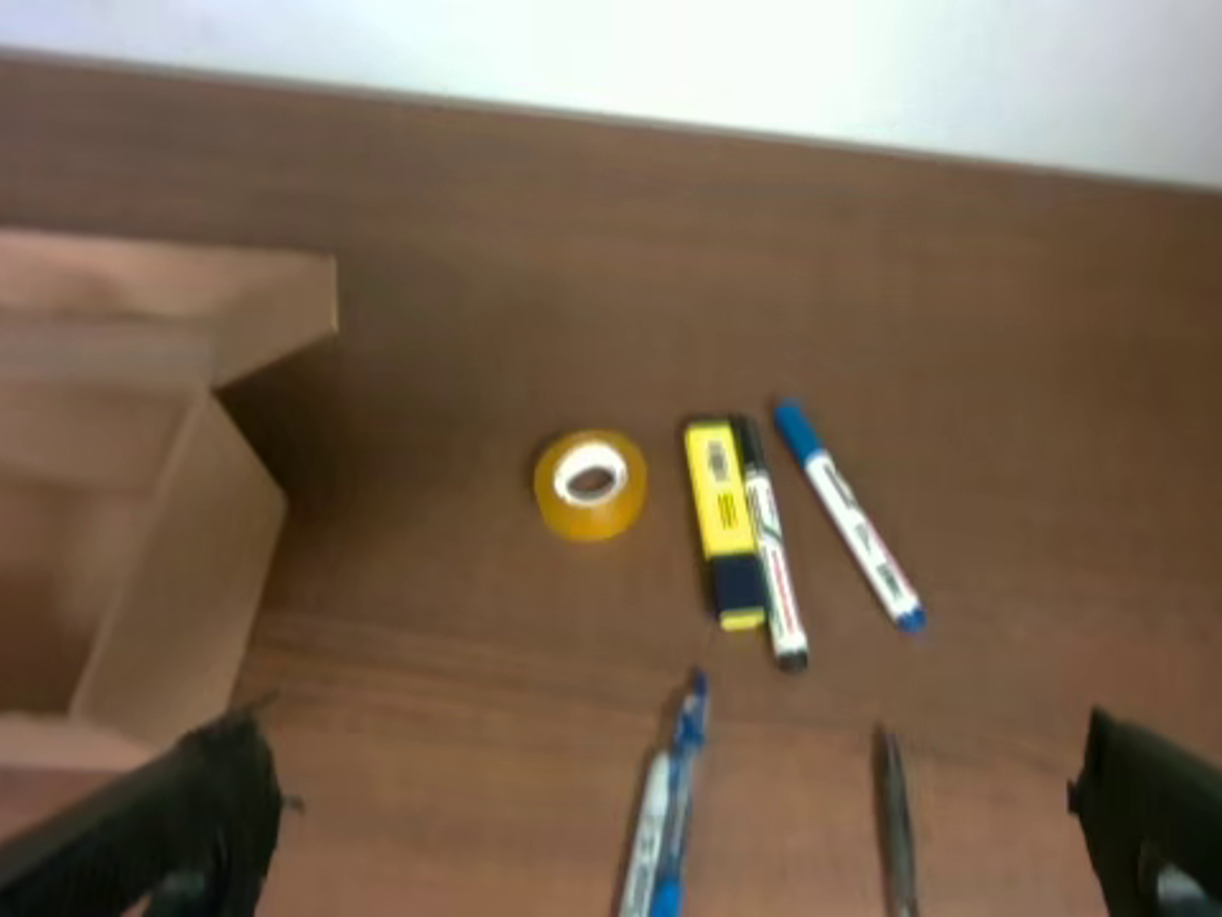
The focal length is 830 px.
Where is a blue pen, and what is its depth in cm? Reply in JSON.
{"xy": [892, 589], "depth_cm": 40.6}
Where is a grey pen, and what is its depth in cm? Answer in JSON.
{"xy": [887, 755], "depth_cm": 37.7}
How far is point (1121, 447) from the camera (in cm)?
48.0
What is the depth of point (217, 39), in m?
0.557
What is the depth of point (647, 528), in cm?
42.9
